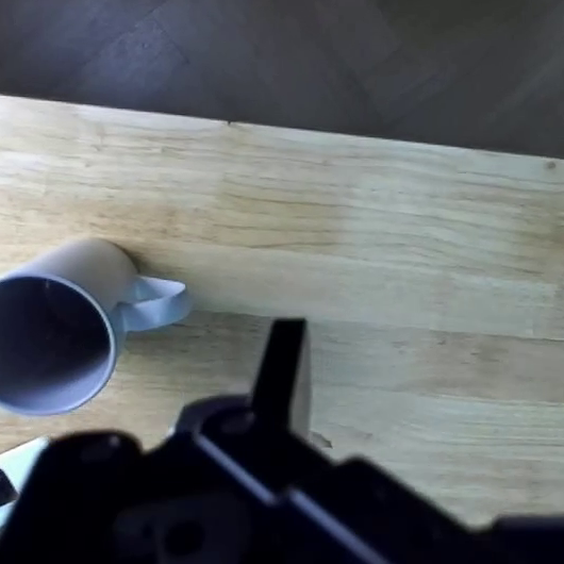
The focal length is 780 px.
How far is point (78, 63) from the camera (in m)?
1.185
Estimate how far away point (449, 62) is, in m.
1.253
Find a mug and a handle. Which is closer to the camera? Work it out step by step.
Mug: pixel (48, 320), depth ≈ 53.8 cm
Handle: pixel (156, 308), depth ≈ 45.6 cm
Compare the depths: 45.6 < 53.8
Closer: handle
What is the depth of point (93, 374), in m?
0.467
